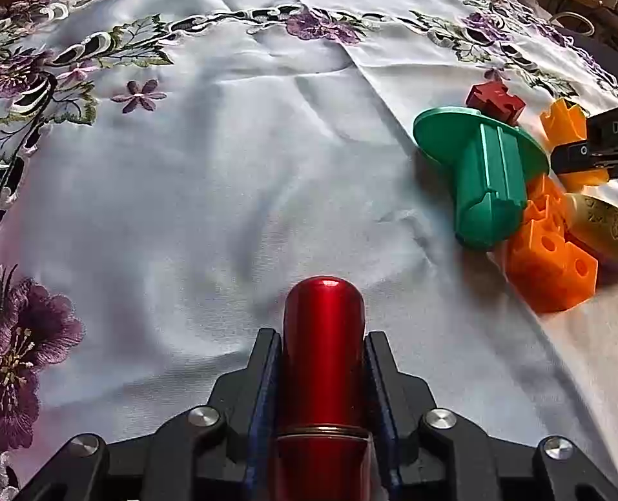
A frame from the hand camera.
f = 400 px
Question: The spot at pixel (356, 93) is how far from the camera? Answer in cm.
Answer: The depth is 22.0 cm.

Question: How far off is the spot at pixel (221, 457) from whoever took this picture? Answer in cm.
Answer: It's 6.8 cm away.

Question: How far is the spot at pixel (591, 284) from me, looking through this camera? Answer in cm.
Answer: Somewhere near 13.9 cm.

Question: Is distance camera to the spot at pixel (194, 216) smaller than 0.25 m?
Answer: yes

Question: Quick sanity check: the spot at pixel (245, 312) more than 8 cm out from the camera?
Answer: yes

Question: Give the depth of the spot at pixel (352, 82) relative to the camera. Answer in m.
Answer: The camera is 0.226 m from the spot at pixel (352, 82).

